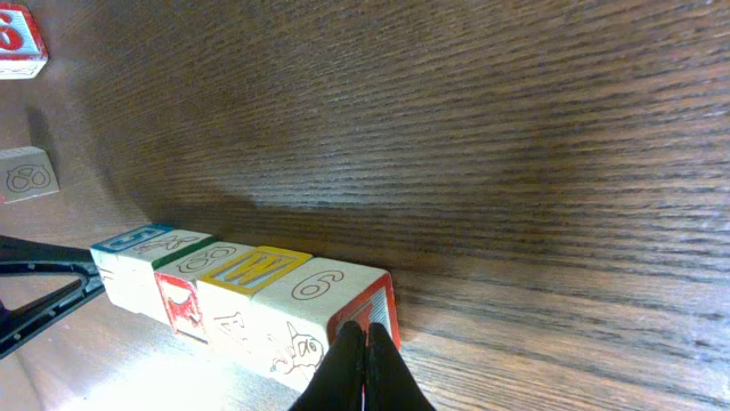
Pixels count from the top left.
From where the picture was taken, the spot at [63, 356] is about 461mm away.
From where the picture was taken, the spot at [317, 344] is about 97mm away.
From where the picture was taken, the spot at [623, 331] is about 82mm away.
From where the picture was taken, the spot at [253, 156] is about 135mm away.
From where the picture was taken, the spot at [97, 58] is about 177mm away.
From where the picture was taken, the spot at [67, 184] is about 256mm away.
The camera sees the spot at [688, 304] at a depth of 74mm.
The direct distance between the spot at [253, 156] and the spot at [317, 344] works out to 72mm.
